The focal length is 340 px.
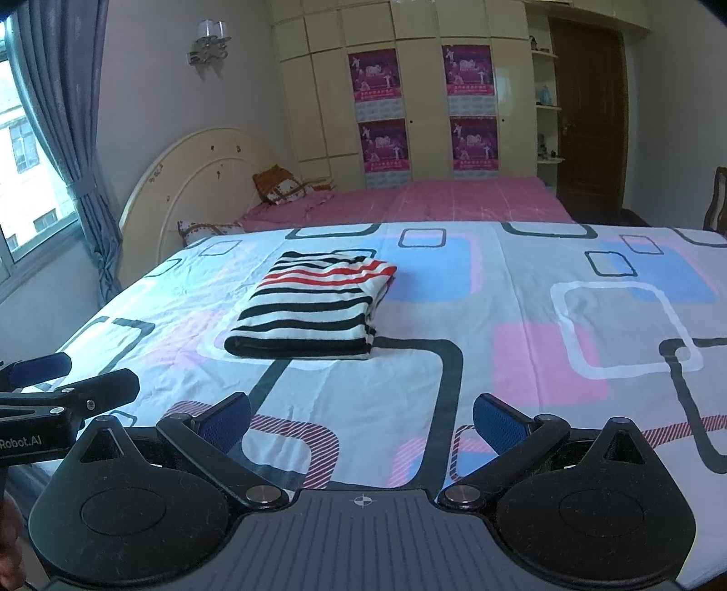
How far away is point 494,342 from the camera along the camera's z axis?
1.408 feet

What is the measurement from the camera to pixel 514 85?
78.51 inches

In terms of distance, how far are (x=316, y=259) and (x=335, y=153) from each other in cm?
232.9

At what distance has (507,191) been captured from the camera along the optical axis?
172.3 centimetres

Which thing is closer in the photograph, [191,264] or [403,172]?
[191,264]

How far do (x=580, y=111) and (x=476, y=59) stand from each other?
46.70 inches

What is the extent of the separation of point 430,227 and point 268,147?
1.895m

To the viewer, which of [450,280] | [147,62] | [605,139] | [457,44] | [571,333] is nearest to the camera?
[571,333]

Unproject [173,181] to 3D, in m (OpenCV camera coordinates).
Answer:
(-0.899, -0.626, 1.328)

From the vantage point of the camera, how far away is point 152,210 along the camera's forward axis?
4.033 ft

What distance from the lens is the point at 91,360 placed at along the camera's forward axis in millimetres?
494

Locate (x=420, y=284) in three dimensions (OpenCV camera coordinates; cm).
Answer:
(9.7, -5.2, 58.1)

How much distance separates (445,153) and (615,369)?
252.8 cm

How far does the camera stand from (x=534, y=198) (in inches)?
62.73

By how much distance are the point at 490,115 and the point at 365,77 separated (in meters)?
1.021

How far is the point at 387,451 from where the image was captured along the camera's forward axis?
0.317 meters

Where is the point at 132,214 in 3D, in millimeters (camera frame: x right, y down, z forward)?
(-957, -412, 1122)

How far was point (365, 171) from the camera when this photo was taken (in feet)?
8.719

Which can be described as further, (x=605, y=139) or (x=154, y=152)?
(x=605, y=139)

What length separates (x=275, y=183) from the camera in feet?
6.870

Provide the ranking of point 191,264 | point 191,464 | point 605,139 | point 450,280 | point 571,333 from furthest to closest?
point 605,139
point 191,264
point 450,280
point 571,333
point 191,464

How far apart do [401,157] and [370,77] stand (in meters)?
0.723

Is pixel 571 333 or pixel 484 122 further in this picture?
pixel 484 122
